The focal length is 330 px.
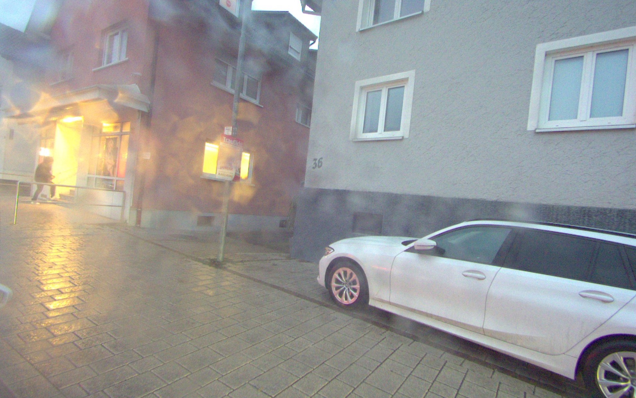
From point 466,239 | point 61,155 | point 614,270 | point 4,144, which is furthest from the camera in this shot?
point 4,144

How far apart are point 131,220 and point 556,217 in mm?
10235

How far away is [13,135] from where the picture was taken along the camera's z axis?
1684 cm

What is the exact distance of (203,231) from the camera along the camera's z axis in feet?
38.3

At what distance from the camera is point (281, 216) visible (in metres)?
15.1

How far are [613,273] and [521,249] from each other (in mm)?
681

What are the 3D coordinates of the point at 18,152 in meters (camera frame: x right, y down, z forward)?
(-15.71, -2.80, 17.08)

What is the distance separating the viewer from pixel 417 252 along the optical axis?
380 centimetres

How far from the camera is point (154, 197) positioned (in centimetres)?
1016

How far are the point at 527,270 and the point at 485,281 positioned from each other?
0.38m

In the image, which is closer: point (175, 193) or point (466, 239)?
point (466, 239)

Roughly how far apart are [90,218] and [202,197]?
3.32 metres

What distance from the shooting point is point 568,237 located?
309 centimetres

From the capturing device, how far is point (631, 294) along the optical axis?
2.65 metres

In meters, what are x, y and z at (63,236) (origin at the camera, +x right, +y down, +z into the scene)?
(-5.45, 0.59, 6.95)

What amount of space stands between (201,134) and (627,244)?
36.6 ft

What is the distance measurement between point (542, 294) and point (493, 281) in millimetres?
411

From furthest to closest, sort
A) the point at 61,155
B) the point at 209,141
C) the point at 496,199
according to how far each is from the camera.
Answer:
the point at 61,155, the point at 209,141, the point at 496,199

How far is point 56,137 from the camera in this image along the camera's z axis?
12415 mm

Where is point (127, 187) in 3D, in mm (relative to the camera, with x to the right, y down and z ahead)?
(-5657, -589, 9625)

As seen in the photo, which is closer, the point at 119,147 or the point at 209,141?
the point at 119,147

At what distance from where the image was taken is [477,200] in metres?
5.40
